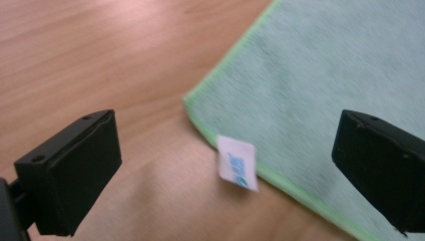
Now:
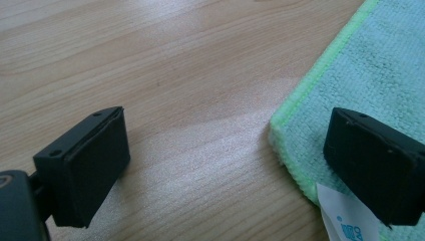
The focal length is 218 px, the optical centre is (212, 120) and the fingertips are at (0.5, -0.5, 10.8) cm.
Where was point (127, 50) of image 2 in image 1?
[83, 57]
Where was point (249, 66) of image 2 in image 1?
[177, 62]
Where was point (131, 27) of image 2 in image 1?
[86, 39]
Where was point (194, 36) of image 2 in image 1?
[136, 43]
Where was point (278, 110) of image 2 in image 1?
[193, 89]
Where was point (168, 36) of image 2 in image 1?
[115, 44]
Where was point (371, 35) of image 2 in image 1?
[267, 32]
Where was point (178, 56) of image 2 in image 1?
[123, 59]
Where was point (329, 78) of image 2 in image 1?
[234, 65]
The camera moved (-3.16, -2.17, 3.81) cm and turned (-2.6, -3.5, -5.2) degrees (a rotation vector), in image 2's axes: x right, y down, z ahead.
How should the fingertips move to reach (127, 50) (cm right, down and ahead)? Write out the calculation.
Same point in image 1: (83, 57)
Lens distortion: small
Corrected for the turn = (83, 57) rotated by (2.6, 3.5, 5.2) degrees = (105, 38)
Parallax in x = 105 - 127 = -22 px
Pixels from centre = 105 - 212 = -107 px
Depth = (focal length * move right - pixels from centre * move ahead) / parallax = (218 * (-3.16) - (-107) * 3.81) / (-22) = (-688.88 - (-407.67)) / (-22) = -281.21 / (-22) = 12.8 cm
Right of the camera = (x - centre x) * depth / focal length = (127 - 212) * 12.8 / 218 = -5.0 cm
Down from the camera = (y - centre y) * depth / focal length = (50 - 120) * 12.8 / 218 = -4.1 cm
Offset = (right, down, depth) - fingertips = (-5.0, -4.1, 12.8) - (0.5, -0.5, 10.8) = (-5.5, -3.6, 2.0) cm
Between the fingers? no
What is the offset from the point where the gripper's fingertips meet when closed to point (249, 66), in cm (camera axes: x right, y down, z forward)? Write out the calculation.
Same point in image 1: (177, 62)
Lens distortion: small
Corrected for the turn = (177, 62) rotated by (2.6, 3.5, 5.2) degrees = (196, 49)
Parallax in x = 196 - 249 = -53 px
Pixels from centre = 196 - 212 = -16 px
Depth = (focal length * move right - pixels from centre * move ahead) / parallax = (218 * (-3.16) - (-16) * 3.81) / (-53) = (-688.88 - (-60.96)) / (-53) = -627.92 / (-53) = 11.8 cm
Right of the camera = (x - centre x) * depth / focal length = (249 - 212) * 11.8 / 218 = 2.0 cm
Down from the camera = (y - centre y) * depth / focal length = (66 - 120) * 11.8 / 218 = -2.9 cm
Offset = (right, down, depth) - fingertips = (2.0, -2.9, 11.8) - (0.5, -0.5, 10.8) = (1.5, -2.4, 1.0) cm
Between the fingers? no
